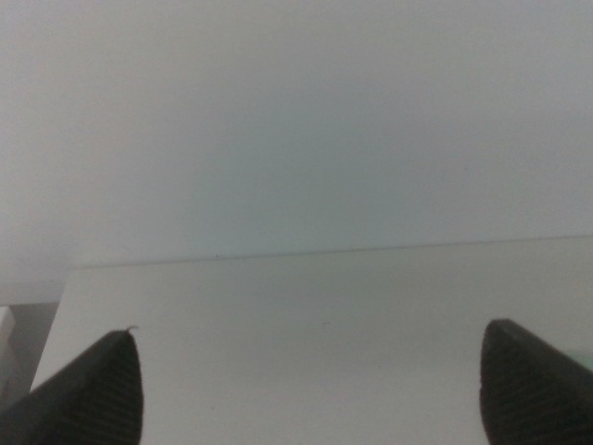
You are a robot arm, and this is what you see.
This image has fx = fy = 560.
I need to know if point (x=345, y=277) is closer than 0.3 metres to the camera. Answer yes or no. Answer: No
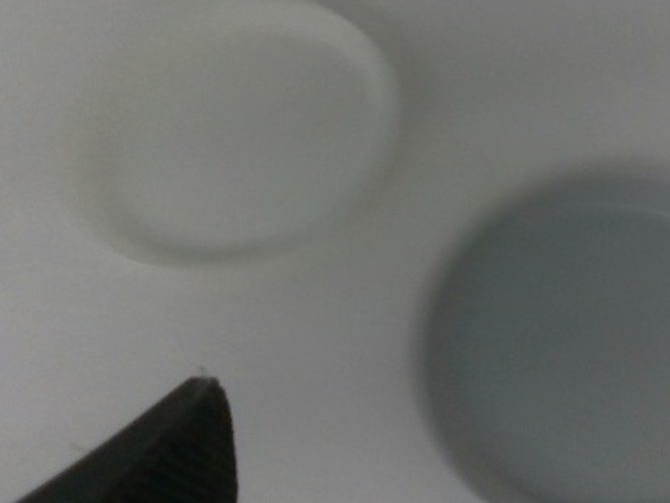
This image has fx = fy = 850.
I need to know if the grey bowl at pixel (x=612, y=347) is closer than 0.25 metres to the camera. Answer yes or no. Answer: No
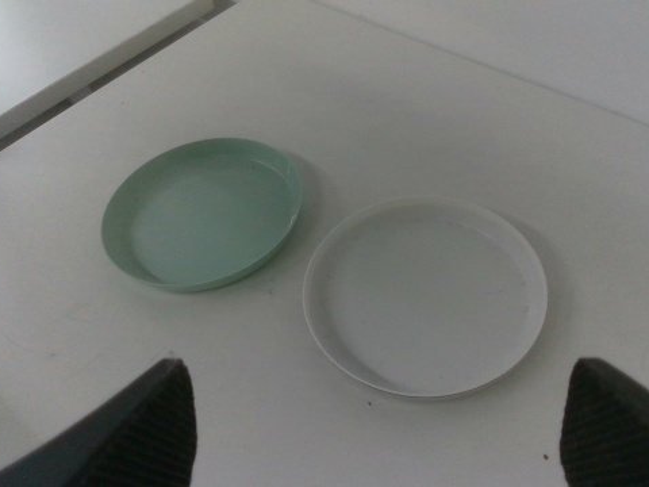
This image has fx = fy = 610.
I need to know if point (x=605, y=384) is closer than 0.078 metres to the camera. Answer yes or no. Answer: No
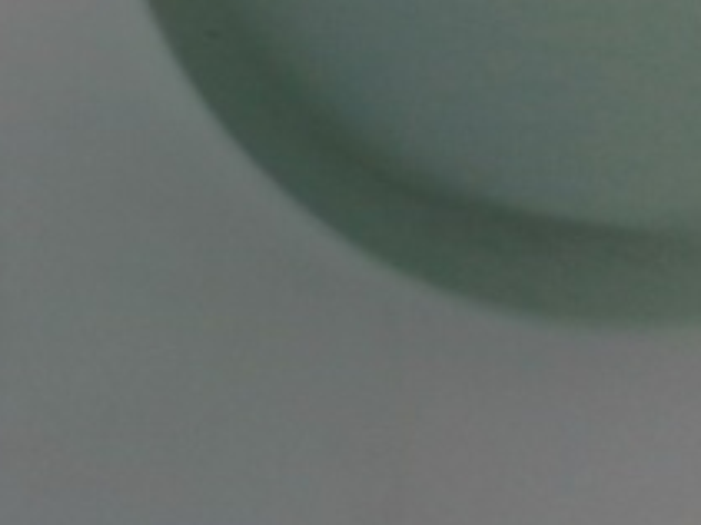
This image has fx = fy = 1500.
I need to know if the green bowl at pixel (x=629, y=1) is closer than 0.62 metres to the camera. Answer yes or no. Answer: Yes
